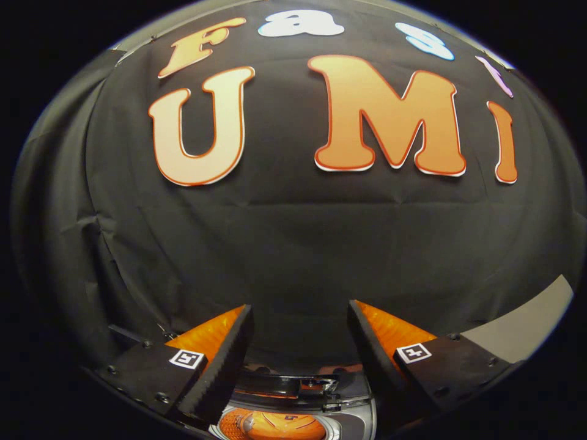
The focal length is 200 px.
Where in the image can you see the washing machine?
[351,421]

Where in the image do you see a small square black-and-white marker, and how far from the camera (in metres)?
[187, 359], 0.058 metres

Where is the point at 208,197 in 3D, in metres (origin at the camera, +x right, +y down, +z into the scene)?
(-0.201, -0.064, 0.445)

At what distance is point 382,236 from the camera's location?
421mm

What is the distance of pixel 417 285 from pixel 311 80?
642 mm

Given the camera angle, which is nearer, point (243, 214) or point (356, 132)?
point (356, 132)

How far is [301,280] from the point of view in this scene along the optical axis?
48.7 centimetres

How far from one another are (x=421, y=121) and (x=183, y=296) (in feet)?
3.06

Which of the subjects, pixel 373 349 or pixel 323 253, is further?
pixel 323 253

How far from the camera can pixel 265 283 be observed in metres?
0.51

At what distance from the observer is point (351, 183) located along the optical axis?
1.289 ft

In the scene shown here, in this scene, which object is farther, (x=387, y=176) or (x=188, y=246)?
(x=188, y=246)

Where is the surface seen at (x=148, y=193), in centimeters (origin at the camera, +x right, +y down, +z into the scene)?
(-42.8, -9.5, 47.4)

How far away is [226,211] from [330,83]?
0.41 meters

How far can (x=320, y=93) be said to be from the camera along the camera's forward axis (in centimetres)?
33.6

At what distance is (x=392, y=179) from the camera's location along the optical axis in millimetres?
379

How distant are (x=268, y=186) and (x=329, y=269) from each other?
0.870ft

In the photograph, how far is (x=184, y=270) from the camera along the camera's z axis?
55.1cm

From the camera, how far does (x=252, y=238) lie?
46.4 centimetres
